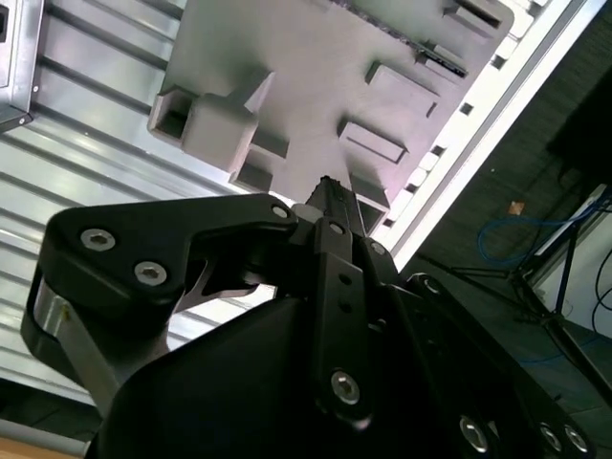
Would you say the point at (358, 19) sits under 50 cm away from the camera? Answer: Yes
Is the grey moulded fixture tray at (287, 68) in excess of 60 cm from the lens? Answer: No
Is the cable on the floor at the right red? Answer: No, the cable on the floor at the right is blue.
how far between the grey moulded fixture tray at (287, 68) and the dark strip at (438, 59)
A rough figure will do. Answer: Straight line: 11 cm.
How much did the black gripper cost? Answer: Can't tell from the photo.
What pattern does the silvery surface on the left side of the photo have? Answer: It has parallel dark grooves running diagonally across it.
